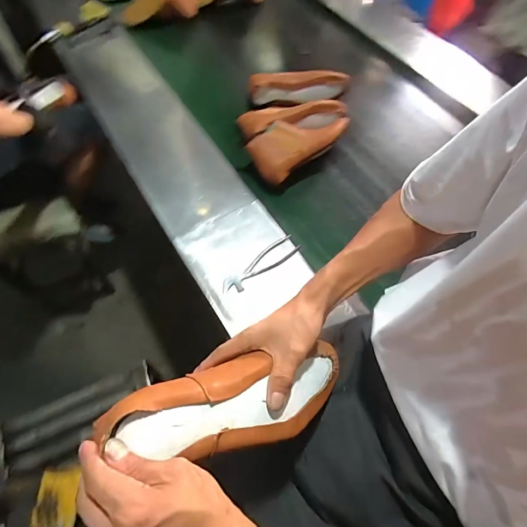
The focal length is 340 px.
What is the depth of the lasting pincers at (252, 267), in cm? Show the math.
Edges: (222, 286), (290, 237)
Actual span ≈ 17.6 cm
Apparent span = √((290 - 222)² + (286 - 237)²) = 84 px
Distance from the camera = focal length · actual span / apparent span = 340 · 17.6 / 84 = 71.2 cm
